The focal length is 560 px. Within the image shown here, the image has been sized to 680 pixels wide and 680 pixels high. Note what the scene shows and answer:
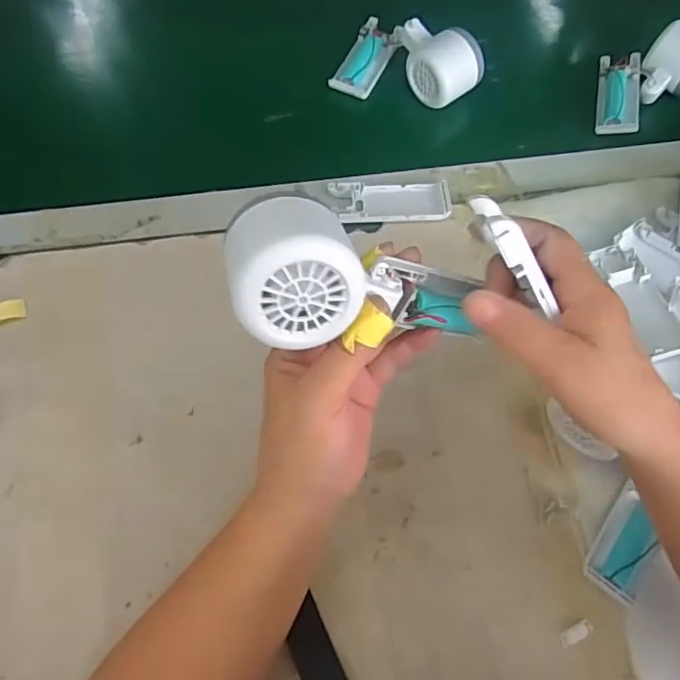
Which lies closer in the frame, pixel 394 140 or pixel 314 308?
pixel 314 308

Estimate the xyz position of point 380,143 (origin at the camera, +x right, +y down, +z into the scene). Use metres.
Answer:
(0.042, -0.201, 0.561)

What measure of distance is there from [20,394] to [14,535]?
0.10 metres

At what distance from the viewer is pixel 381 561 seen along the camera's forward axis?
0.39m

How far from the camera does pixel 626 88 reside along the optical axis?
52.0 cm

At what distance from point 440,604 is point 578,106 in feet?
1.58

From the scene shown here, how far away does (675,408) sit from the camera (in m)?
0.26

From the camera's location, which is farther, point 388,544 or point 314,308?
point 388,544

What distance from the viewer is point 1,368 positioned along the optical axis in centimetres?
45.3

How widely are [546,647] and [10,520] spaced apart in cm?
36.9

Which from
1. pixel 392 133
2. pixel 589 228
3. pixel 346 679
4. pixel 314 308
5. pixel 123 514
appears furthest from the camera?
pixel 392 133

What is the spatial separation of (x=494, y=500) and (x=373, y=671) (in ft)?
0.44

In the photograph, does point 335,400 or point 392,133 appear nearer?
point 335,400

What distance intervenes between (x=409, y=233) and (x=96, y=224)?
0.865 ft

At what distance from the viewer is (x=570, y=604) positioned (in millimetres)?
373

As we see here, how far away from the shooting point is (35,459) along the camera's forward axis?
0.43m

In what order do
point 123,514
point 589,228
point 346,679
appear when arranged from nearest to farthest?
point 346,679 < point 123,514 < point 589,228

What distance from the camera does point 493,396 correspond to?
1.399 ft

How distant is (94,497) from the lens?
418 millimetres

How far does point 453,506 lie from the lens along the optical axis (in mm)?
403

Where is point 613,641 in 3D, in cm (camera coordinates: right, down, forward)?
(17.9, 19.7, 36.3)

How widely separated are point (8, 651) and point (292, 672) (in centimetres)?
17.7

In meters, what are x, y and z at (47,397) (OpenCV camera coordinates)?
(-0.217, 0.042, 0.448)
